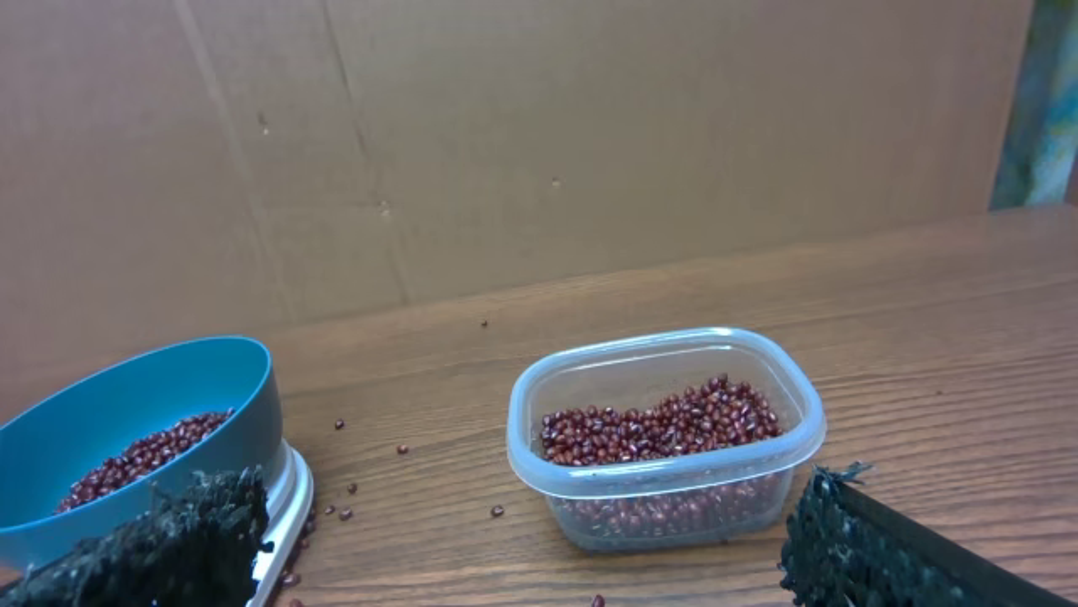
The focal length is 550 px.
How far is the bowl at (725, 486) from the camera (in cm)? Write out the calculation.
Real span ~ 15.2 cm
Edges: (510, 460), (824, 419)
Span in the image = sqrt((824 - 510)**2 + (460 - 419)**2) = 317 px
Distance from the camera = focal length * real span / span in the image = 550 * 15.2 / 317 = 26.4 cm
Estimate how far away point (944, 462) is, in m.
0.309
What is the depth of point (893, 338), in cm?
42.2
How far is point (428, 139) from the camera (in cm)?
57.2
